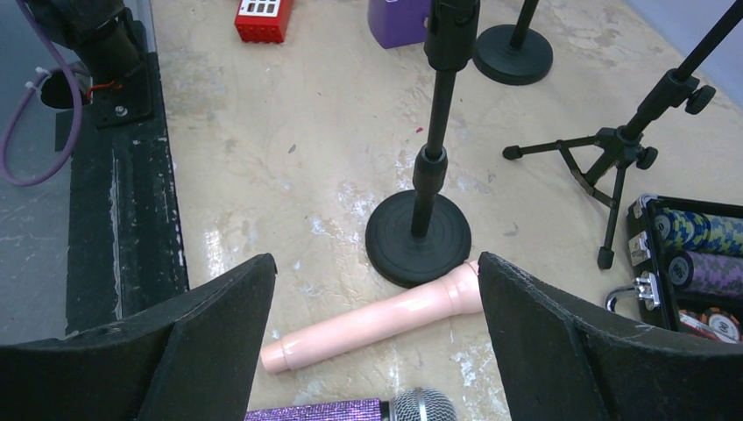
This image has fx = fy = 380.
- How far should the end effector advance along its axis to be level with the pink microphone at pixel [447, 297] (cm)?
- 9.5 cm forward.
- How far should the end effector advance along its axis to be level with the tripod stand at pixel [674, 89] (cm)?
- 18.2 cm forward.
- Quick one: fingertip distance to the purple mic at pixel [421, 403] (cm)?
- My estimate: 18.6 cm.
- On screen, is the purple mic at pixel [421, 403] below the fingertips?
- Yes.
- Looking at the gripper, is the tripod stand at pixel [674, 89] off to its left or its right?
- Right.
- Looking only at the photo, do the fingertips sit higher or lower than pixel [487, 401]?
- In the photo, the fingertips appear higher than pixel [487, 401].
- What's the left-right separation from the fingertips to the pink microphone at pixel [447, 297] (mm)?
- Looks like 63 mm right.
